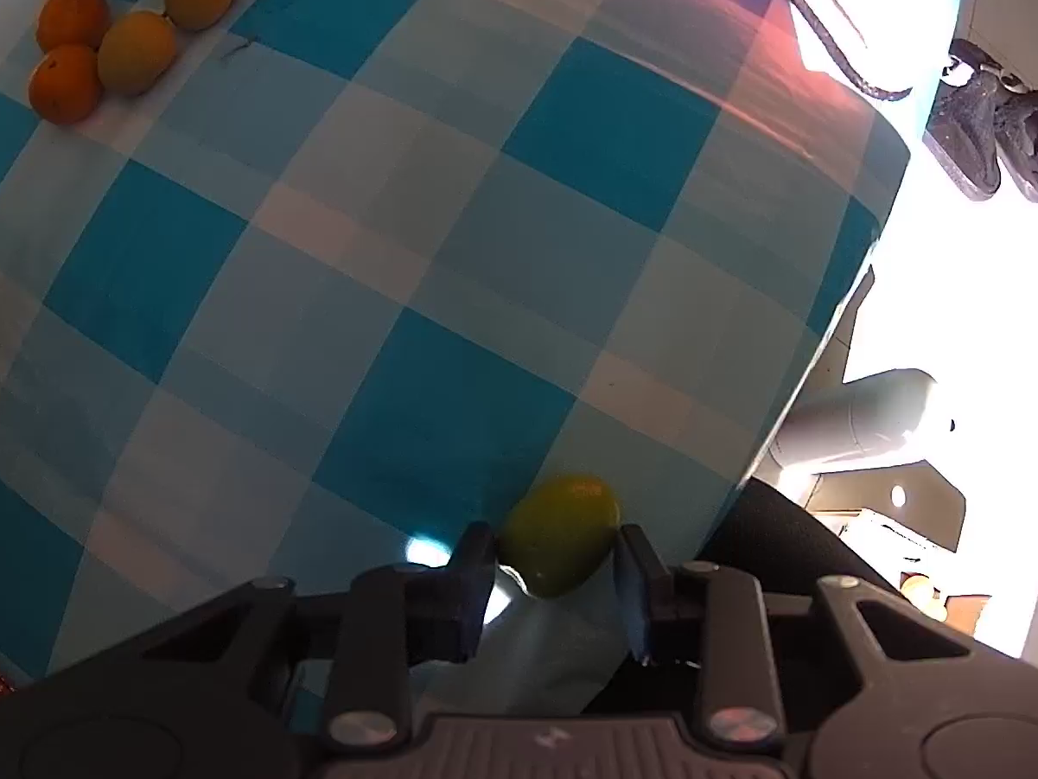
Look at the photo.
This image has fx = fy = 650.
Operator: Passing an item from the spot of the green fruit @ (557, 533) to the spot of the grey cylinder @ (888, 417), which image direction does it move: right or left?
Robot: Right.
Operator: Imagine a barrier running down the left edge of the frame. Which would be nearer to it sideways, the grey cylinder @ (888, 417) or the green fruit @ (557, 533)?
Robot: The green fruit.
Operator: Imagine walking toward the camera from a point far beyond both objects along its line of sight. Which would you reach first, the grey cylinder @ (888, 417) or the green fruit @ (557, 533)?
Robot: The grey cylinder.
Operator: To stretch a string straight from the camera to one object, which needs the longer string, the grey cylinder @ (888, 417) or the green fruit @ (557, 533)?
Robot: The grey cylinder.
